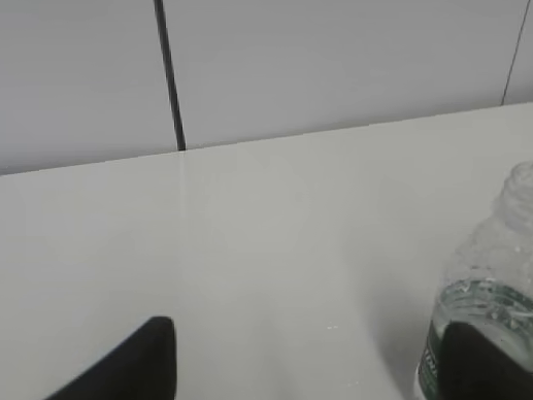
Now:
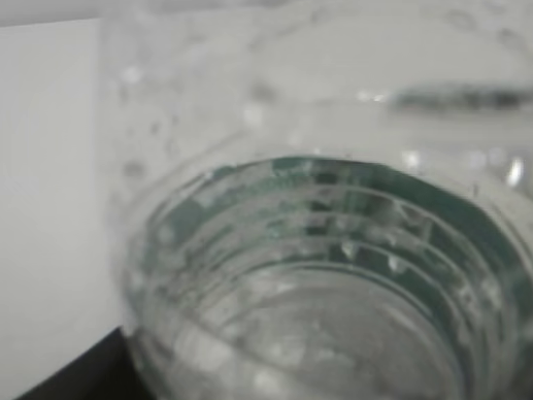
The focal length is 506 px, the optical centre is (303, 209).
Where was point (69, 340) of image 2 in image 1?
[355, 335]
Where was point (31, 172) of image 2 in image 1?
[312, 246]
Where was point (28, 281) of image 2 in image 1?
[329, 306]
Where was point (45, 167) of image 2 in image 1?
[317, 243]
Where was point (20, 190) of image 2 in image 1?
[309, 256]
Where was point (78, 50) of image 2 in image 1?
[311, 159]
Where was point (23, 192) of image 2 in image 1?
[311, 257]
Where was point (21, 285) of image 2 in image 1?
[326, 307]
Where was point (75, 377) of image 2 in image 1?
on the gripper
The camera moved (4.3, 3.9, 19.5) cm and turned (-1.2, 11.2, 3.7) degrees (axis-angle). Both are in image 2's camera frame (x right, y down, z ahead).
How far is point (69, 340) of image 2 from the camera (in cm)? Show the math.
Same point in image 1: (355, 335)
Lens distortion: small
With the camera's turn undone = (355, 335) rotated by (1.2, -11.2, -3.7) degrees = (263, 323)
Disparity in x = 263 - 69 = 194 px
Pixels from centre = 263 - 303 = -40 px
Depth = (focal length * move right - pixels from centre * move ahead) / disparity = (506 * 4.3 - (-40) * 19.5) / 194 = (2175.8 - (-780)) / 194 = 2955.8 / 194 = 15.2 cm
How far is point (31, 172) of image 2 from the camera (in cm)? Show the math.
Same point in image 1: (312, 246)
Lens distortion: small
With the camera's turn undone = (312, 246) rotated by (1.2, -11.2, -3.7) degrees = (214, 238)
Disparity in x = 214 - 31 = 183 px
Pixels from centre = 214 - 303 = -89 px
Depth = (focal length * move right - pixels from centre * move ahead) / disparity = (506 * 4.3 - (-89) * 19.5) / 183 = (2175.8 - (-1735.5)) / 183 = 3911.3 / 183 = 21.4 cm
